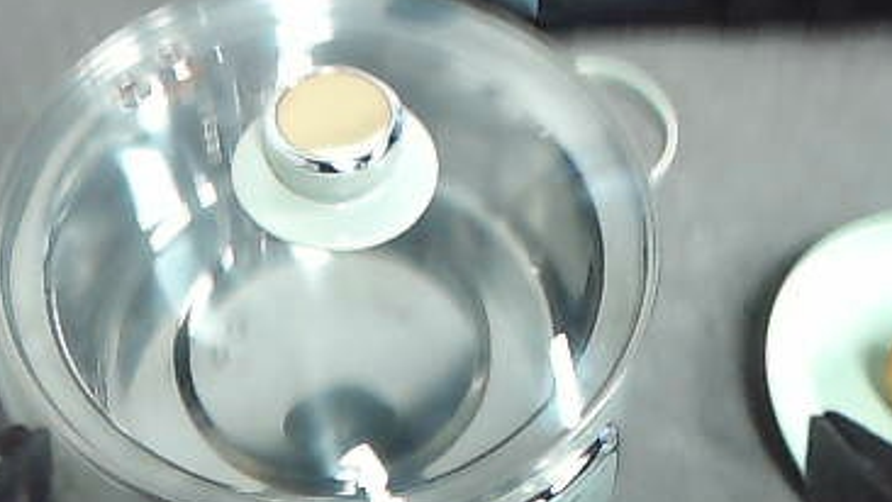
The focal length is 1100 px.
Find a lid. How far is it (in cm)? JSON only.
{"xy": [398, 376], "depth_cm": 49.1}
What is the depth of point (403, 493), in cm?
35.6
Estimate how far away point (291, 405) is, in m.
0.478
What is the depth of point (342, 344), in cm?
49.8
